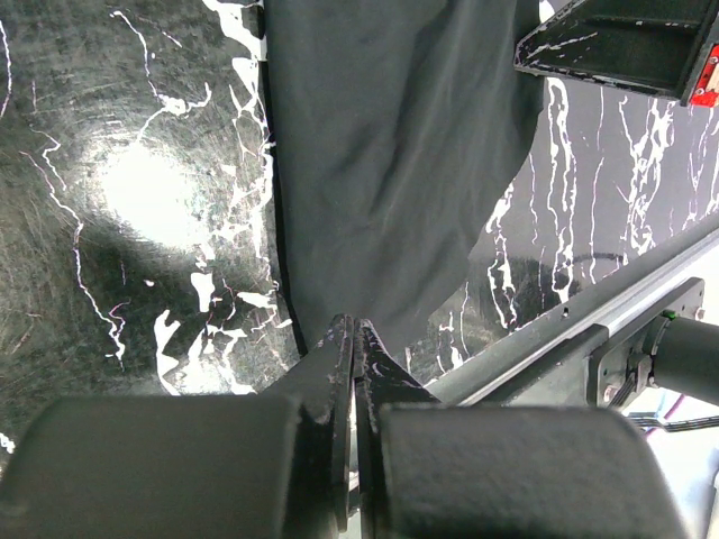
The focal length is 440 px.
Q: Determine whether the point at column 357, row 389 or the point at column 27, row 233 is closer to the camera. Reply in plain English.
A: the point at column 357, row 389
Q: What's the camera depth reading for the point at column 653, row 133, in cm? Reply in plain English.
A: Around 32.6 centimetres.
Q: Which is closer to the camera if you compare the point at column 356, row 54 and the point at column 509, row 51? Reply in plain English.
A: Pretty sure it's the point at column 356, row 54.
Q: How far away from the viewer does the point at column 174, row 371 sit, in cm? Reply in plain English.
A: Close to 15.2 centimetres.
